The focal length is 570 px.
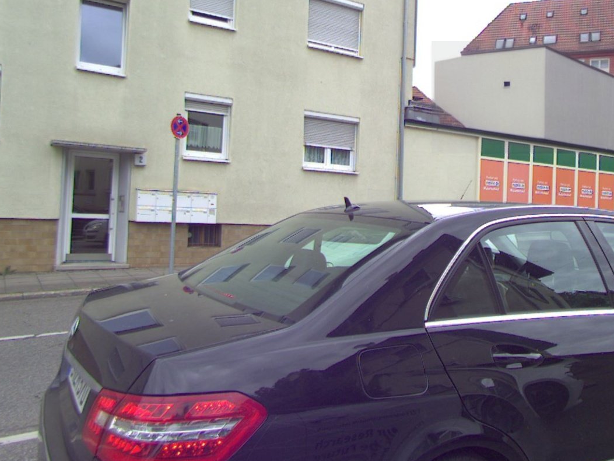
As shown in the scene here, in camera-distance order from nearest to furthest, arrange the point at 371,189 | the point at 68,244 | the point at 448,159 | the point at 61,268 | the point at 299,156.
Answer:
the point at 61,268 < the point at 68,244 < the point at 299,156 < the point at 371,189 < the point at 448,159

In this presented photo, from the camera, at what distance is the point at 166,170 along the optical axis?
12.5m

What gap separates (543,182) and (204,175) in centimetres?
1142

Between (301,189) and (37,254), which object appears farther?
(301,189)

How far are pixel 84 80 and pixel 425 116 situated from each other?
870 cm

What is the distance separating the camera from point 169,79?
12.4 meters

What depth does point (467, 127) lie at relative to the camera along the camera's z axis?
652 inches

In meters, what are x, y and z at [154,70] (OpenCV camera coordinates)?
(-3.21, -3.26, 12.25)

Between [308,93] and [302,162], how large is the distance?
1649 mm

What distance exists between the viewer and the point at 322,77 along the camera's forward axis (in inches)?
560

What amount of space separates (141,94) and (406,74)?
7131mm

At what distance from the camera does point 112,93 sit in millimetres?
11915

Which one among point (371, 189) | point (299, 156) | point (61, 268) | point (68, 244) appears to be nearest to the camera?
point (61, 268)

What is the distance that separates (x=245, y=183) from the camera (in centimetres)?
1341

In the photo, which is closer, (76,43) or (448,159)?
(76,43)

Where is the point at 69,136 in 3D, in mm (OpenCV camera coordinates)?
(-4628, -1777, 11538)

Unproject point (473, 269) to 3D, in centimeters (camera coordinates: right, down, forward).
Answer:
(102, 23, 348)

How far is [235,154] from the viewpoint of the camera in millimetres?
13238

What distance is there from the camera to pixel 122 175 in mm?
12240

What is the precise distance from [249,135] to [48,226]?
4579mm

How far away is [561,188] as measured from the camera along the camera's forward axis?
18.9 m

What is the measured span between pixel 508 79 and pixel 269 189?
42.4 metres

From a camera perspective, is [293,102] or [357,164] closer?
[293,102]
